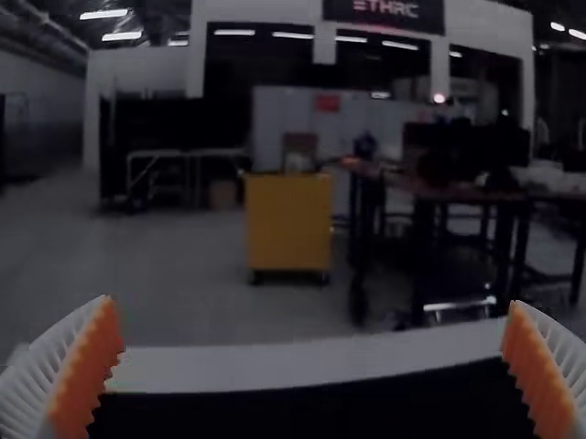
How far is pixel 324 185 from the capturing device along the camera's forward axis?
4.855 meters

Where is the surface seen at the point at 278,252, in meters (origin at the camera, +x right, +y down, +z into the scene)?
(-0.361, 0.235, 4.939)

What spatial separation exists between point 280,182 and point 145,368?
3859 mm

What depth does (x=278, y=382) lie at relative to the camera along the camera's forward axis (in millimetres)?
1012

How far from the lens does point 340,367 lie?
1.095 metres

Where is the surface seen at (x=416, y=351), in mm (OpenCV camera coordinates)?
(242, 296, 1170)

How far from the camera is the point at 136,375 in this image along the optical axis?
3.249ft

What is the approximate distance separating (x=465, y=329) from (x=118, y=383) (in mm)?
906

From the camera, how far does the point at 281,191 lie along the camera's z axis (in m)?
4.832

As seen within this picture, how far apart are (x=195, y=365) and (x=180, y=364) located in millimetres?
34

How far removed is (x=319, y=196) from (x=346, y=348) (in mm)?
3727

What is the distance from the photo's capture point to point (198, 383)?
982 millimetres

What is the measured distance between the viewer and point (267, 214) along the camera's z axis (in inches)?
191.28

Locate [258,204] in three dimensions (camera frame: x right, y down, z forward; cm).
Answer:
(-54.7, -23.4, 483.5)

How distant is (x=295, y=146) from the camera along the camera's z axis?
482.0 centimetres

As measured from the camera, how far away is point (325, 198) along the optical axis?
487.9 cm
